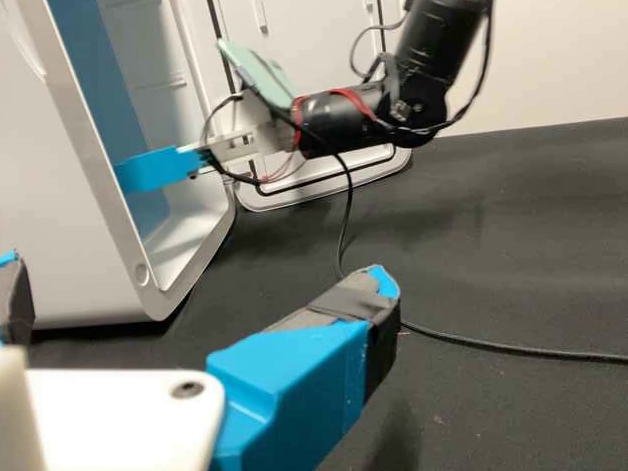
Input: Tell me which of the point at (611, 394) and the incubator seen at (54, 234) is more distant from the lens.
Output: the incubator seen at (54, 234)
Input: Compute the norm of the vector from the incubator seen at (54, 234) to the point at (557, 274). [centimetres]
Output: roughly 38.3 centimetres
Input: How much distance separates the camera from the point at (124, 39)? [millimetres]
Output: roughly 500 millimetres
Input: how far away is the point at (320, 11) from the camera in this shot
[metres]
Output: roughly 0.535 metres
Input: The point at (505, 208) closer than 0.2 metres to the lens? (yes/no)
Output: no
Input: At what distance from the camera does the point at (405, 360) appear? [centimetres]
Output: roughly 30.0 centimetres
